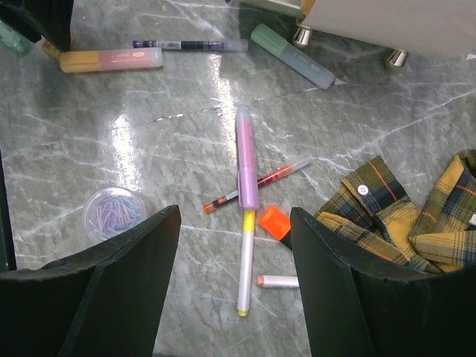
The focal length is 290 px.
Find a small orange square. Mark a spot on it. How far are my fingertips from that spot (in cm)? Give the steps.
Where the fingertips would meet: at (233, 213), depth ≈ 14.9 cm
Small orange square: at (274, 221), depth ≈ 33.2 cm
Forward = object depth - fingertip depth = 33.2 - 14.9 = 18.3 cm
Right of the fingertips ≈ 4.1 cm
Down from the fingertips ≈ 3.2 cm
Straight-line distance = sqrt(forward^2 + right^2 + down^2) = sqrt(18.3^2 + 4.1^2 + 3.2^2) = 19.0 cm
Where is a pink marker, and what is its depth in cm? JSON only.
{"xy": [247, 160], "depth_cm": 32.8}
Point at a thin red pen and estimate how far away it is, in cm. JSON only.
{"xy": [286, 172], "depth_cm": 35.0}
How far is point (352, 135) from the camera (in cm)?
36.9
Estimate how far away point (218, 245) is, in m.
0.337
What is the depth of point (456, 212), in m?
0.337
